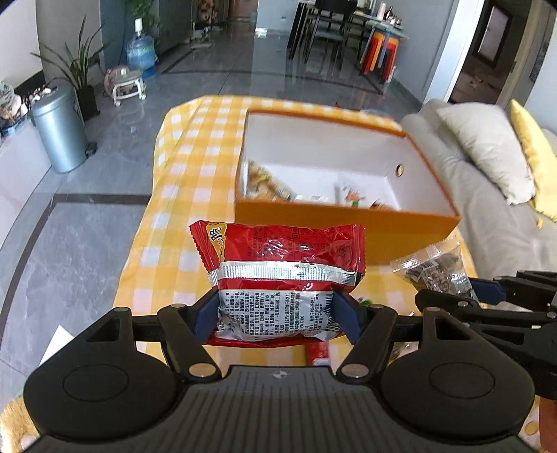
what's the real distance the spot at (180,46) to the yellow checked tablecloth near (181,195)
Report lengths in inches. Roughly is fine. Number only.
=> 132
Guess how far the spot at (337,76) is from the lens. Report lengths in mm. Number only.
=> 2224
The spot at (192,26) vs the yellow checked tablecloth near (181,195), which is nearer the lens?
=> yellow checked tablecloth near (181,195)
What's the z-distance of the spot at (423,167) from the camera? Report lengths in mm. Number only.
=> 376
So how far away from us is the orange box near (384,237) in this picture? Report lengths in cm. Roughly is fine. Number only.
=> 31
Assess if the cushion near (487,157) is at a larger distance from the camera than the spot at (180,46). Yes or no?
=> No
